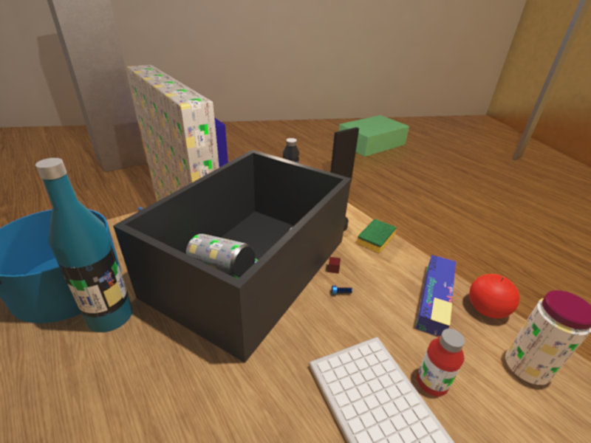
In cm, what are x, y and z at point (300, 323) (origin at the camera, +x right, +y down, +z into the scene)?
(0.9, 18.4, 62.9)

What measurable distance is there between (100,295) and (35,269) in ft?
0.889

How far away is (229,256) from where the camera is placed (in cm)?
59.7

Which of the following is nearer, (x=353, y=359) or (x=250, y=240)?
(x=353, y=359)

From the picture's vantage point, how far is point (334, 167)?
2.661 meters

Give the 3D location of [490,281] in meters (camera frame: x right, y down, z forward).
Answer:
(0.355, 0.110, 0.632)

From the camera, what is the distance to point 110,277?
55.4 centimetres

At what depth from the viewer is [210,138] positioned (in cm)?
153.5

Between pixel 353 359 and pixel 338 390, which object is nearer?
pixel 338 390

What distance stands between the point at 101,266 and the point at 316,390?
380 mm

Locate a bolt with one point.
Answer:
(340,290)

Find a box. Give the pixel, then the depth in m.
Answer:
(436, 297), 0.643 m

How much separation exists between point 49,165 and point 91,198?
7.799ft

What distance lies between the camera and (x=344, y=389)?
0.512m

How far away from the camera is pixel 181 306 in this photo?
0.578m

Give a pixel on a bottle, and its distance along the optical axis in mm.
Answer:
[441, 363], 486 mm

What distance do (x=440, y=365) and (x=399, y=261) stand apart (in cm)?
31.6

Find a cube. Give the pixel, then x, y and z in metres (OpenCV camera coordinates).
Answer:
[334, 265], at (0.082, 0.092, 0.728)

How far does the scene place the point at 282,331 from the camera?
613 mm

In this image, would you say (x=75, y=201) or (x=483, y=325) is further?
(x=483, y=325)

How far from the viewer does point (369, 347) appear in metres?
0.576
